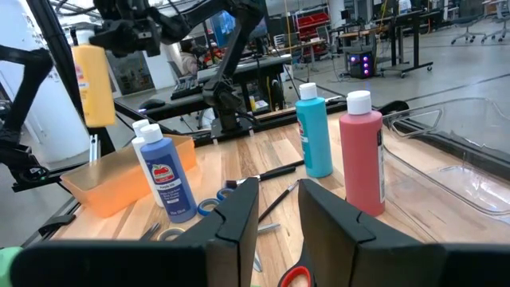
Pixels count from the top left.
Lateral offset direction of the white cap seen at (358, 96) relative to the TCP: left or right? Right, I think.
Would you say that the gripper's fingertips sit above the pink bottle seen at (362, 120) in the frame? No.
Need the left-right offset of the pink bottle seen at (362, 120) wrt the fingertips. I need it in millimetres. It's 112mm to the right.
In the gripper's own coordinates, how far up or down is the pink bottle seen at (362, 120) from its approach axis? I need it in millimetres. It's 22mm down in the gripper's frame.
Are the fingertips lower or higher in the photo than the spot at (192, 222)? The fingertips are higher in the photo.
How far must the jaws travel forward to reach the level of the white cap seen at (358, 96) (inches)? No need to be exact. 8in more.
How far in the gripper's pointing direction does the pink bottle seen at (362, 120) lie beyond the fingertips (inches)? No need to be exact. The pink bottle seen at (362, 120): 8in.
